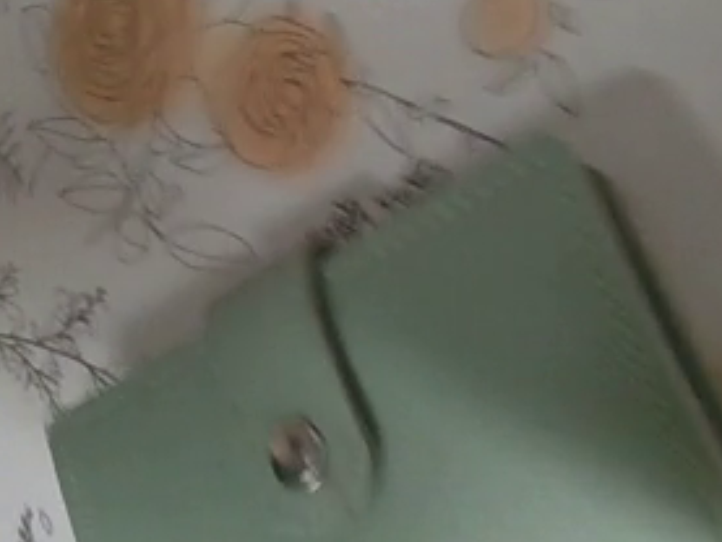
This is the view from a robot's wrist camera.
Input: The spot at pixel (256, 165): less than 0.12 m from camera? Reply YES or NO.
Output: NO
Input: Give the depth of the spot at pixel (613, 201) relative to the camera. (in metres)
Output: About 0.147 m.
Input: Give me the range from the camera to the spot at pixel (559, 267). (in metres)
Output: I'd estimate 0.132 m.
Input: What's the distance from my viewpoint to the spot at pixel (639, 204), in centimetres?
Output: The camera is 14.5 cm from the spot at pixel (639, 204).
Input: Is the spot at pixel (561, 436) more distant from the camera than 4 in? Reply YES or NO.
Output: YES
